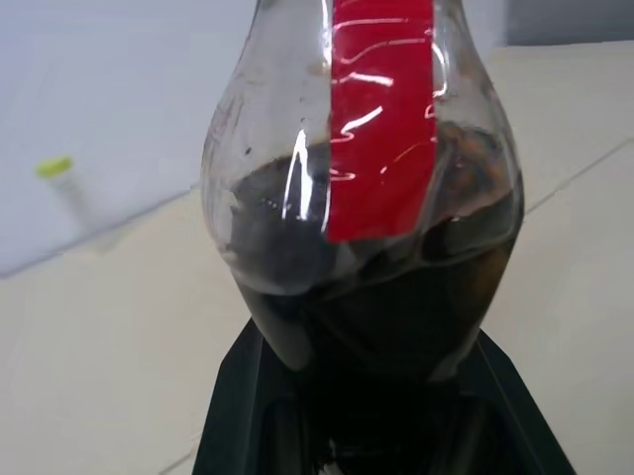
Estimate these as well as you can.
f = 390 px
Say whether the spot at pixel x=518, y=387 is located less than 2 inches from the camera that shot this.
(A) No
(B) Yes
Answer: A
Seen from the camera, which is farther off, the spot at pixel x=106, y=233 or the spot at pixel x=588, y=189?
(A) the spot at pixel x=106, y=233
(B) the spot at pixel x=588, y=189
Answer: A
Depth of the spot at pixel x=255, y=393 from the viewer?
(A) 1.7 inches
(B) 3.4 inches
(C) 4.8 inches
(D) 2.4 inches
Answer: D
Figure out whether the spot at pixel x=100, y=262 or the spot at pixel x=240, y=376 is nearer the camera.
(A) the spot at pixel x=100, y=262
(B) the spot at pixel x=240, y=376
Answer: B
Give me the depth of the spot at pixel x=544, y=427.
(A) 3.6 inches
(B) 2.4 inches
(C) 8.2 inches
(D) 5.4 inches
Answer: B
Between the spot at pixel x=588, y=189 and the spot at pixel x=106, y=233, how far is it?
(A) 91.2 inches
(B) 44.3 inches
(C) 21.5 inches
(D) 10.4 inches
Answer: C
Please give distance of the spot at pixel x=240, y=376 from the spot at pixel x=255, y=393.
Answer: 0.2 inches
